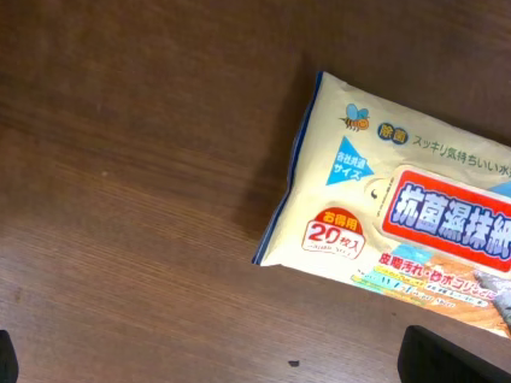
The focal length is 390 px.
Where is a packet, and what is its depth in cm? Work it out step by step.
Location: (430, 217)
Edge pixels: (407, 301), (467, 132)
Size in the image = √((467 - 407)² + (301 - 132)²) = 179 px
True size ≈ 12.0 cm
Depth = focal length × true size / size in the image = 390 × 12.0 / 179 = 26.1 cm
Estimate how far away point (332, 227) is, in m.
0.256
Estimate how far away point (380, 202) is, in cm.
25.6
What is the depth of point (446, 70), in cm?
27.5
